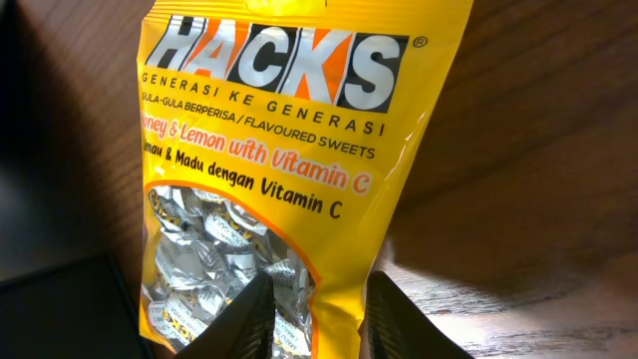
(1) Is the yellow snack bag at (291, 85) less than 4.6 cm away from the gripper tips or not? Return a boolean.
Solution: False
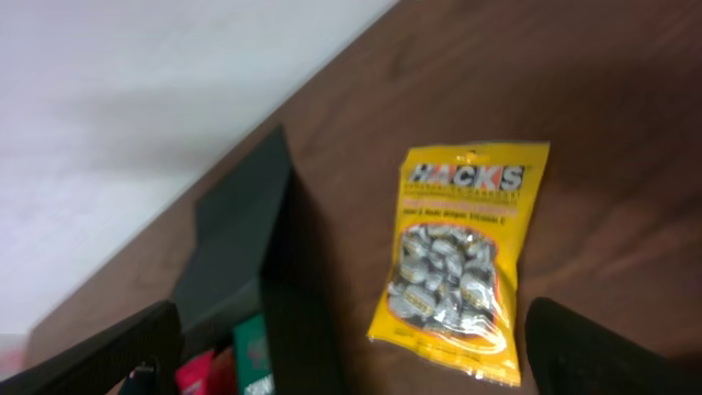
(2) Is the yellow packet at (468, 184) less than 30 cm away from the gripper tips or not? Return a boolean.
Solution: True
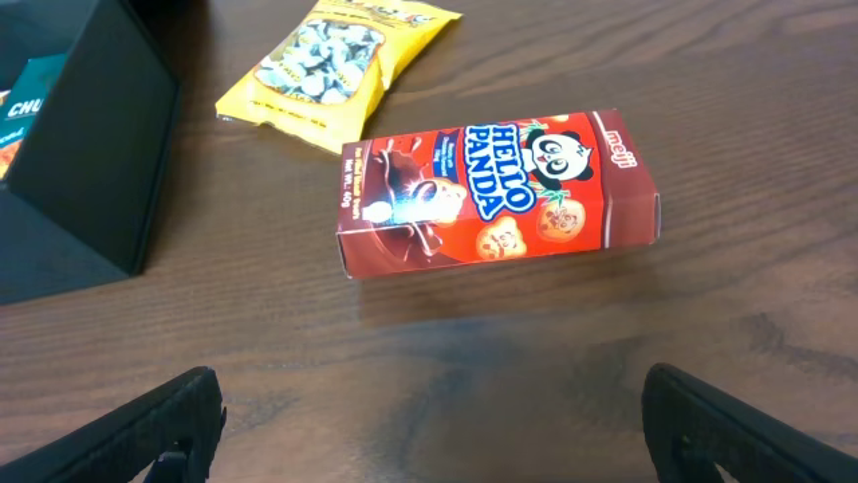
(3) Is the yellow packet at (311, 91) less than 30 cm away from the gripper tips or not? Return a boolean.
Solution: True
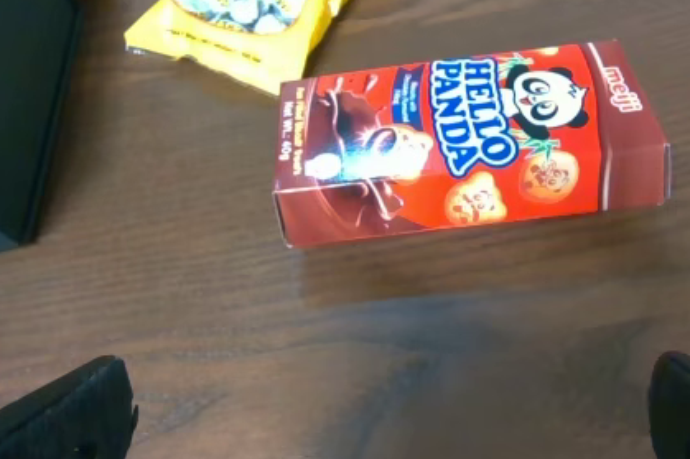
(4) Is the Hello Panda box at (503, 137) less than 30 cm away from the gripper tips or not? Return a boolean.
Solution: True
